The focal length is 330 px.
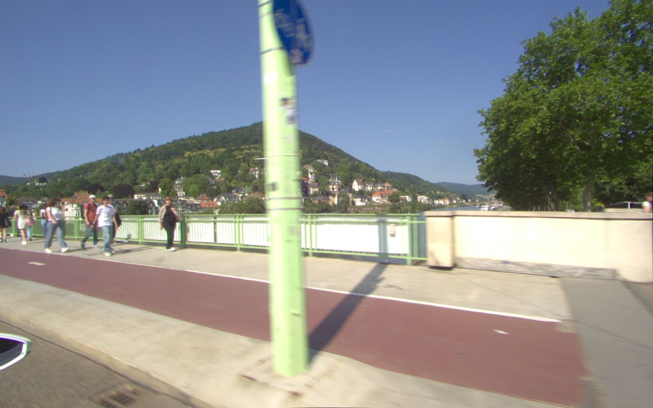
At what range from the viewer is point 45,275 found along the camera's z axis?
6.68 m

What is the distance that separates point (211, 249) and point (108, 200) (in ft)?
10.6

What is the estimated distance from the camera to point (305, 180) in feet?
8.98

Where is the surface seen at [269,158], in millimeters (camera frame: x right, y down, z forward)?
(-478, -410, 2764)

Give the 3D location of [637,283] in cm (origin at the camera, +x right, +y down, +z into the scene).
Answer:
(506, 115, 544)

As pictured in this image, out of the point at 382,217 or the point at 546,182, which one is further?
the point at 546,182

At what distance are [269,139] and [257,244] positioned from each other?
6938mm

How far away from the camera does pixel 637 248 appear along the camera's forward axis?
5.45m

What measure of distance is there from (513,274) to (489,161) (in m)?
32.4

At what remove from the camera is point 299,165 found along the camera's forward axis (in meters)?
2.77

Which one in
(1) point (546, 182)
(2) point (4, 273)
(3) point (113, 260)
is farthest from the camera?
(1) point (546, 182)

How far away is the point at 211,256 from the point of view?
28.6 ft

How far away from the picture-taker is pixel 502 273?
630cm

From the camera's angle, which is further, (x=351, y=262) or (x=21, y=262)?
(x=21, y=262)

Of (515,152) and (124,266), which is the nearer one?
(124,266)

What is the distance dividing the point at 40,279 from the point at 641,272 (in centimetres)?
1062

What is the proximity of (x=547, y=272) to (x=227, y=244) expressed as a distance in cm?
800

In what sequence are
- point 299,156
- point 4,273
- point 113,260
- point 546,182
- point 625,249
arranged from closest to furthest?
1. point 299,156
2. point 625,249
3. point 4,273
4. point 113,260
5. point 546,182

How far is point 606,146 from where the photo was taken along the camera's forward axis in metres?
21.9

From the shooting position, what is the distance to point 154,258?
337 inches

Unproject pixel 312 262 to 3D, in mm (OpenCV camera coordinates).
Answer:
(-338, 1153, 7593)

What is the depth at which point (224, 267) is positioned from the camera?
24.0 ft

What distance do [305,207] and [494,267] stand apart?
5179mm
